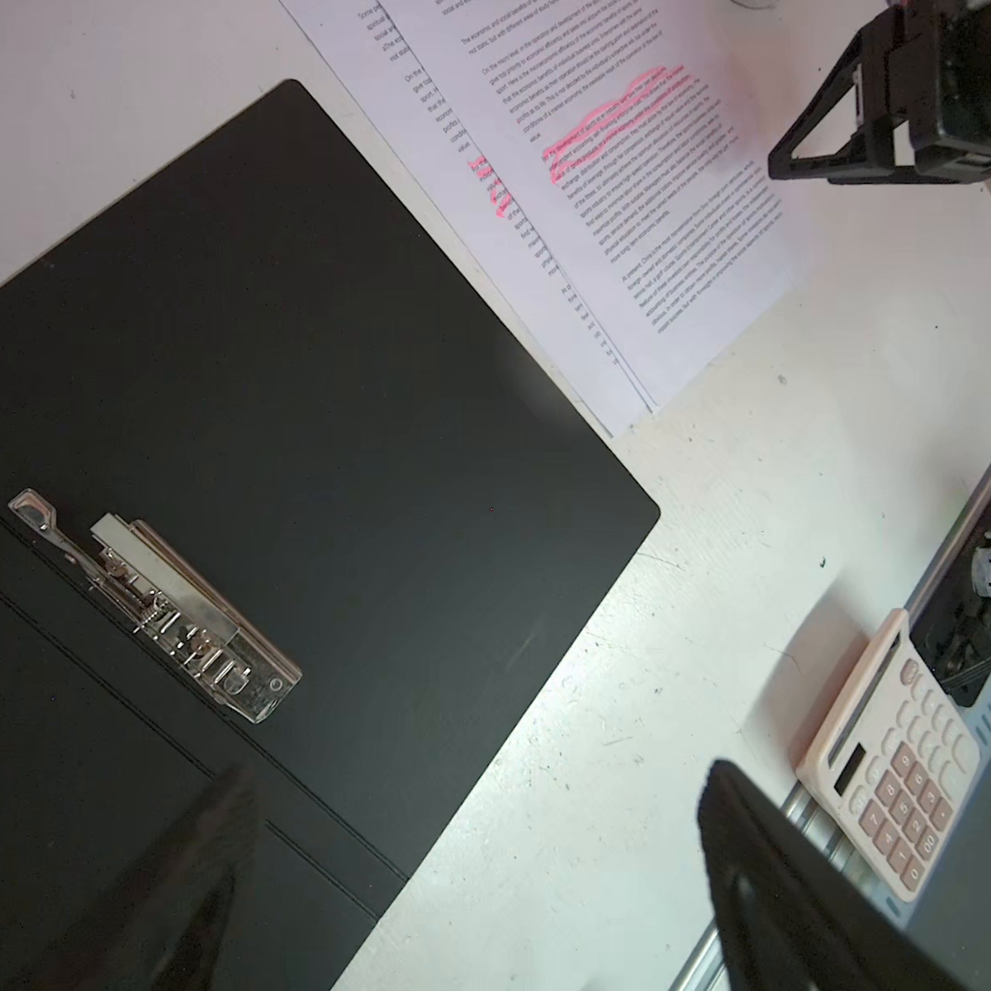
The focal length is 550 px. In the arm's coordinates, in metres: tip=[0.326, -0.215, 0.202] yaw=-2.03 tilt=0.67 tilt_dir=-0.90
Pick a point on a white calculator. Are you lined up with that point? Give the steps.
White calculator: pixel (893, 774)
Spot straight below the gripper: (340, 651)
Error right in the image ~ 0.349 m
Error up in the image ~ -0.088 m
Image right, in the arm's axes = (cos(yaw), sin(yaw)) = (cos(-2.03), sin(-2.03)) = (-0.443, -0.896)
Image up, in the arm's axes = (-sin(yaw), cos(yaw)) = (0.896, -0.443)
Move = error right * image right + error up * image up = 0.349 * (-0.443, -0.896) + (-0.088) * (0.896, -0.443) = (-0.233, -0.274) m
Goal = tip + move = (0.326, -0.215) + (-0.233, -0.274) = (0.093, -0.489) m
Distance to move = sqrt((-0.233)**2 + (-0.274)**2) = 0.360 m
Lined up (within 0.02 m)? 0.360 >= 0.02, so no
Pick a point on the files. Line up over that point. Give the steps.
Files: pixel (617, 187)
Spot straight below the gripper: (340, 651)
Error right in the image ~ 0.165 m
Error up in the image ~ 0.261 m
Image right, in the arm's axes = (cos(yaw), sin(yaw)) = (cos(-2.03), sin(-2.03)) = (-0.443, -0.896)
Image up, in the arm's axes = (-sin(yaw), cos(yaw)) = (0.896, -0.443)
Move = error right * image right + error up * image up = 0.165 * (-0.443, -0.896) + 0.261 * (0.896, -0.443) = (0.161, -0.263) m
Goal = tip + move = (0.326, -0.215) + (0.161, -0.263) = (0.487, -0.478) m
Distance to move = sqrt(0.161**2 + (-0.263)**2) = 0.308 m
Already lined up (within 0.02 m)? 0.308 >= 0.02, so no
